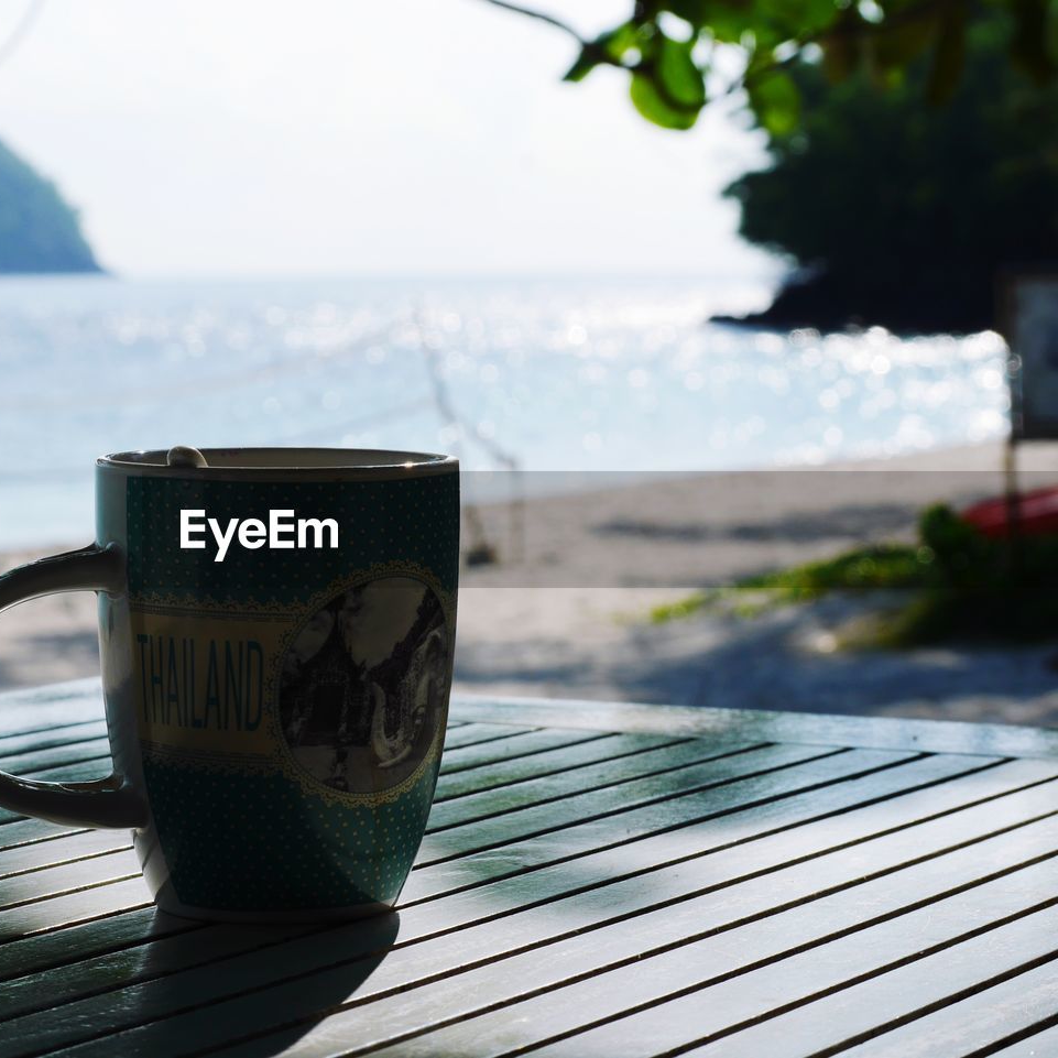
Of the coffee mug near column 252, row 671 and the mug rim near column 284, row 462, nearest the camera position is the coffee mug.
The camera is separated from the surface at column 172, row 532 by 56.9 cm.
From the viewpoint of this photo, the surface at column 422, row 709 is 58.3 cm away.
